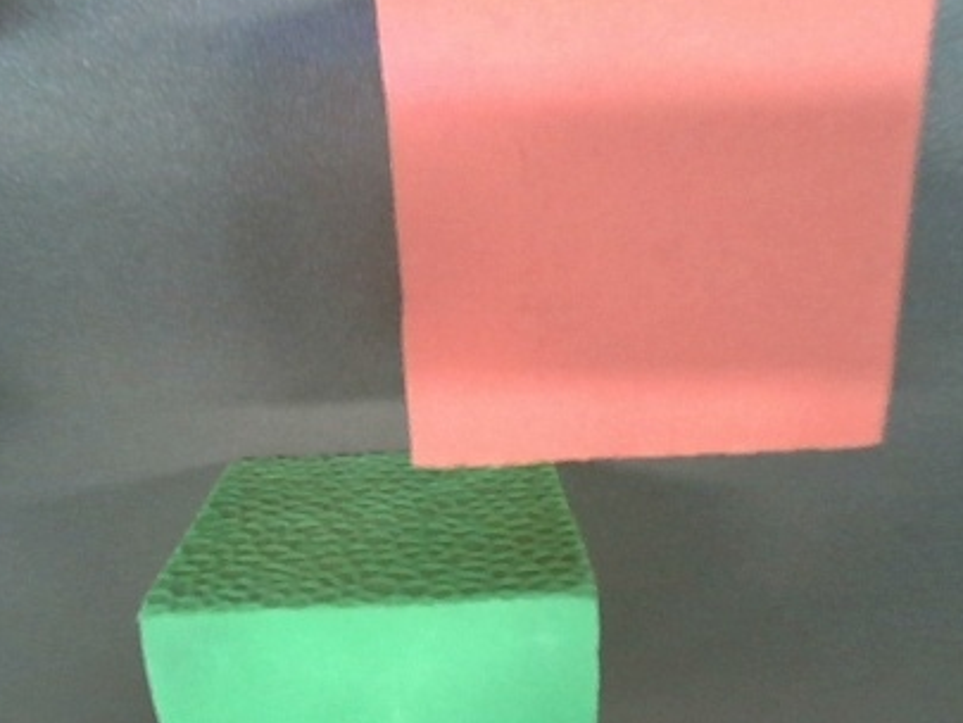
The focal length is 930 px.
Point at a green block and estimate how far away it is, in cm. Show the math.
Pixel: (374, 707)
Edge pixels: (152, 698), (597, 688)
Size in the image = √((597 - 152)² + (698 - 688)²) = 445 px
Physical size ≈ 6.1 cm
Depth = focal length · physical size / size in the image = 930 · 6.1 / 445 = 12.7 cm
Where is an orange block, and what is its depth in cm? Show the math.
Pixel: (647, 172)
Edge pixels: (393, 183), (916, 160)
Size in the image = √((916 - 393)² + (183 - 160)²) = 524 px
Physical size ≈ 5.8 cm
Depth = focal length · physical size / size in the image = 930 · 5.8 / 524 = 10.3 cm
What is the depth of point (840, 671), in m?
0.194
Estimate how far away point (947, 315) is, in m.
0.167
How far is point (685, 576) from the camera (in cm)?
18.5
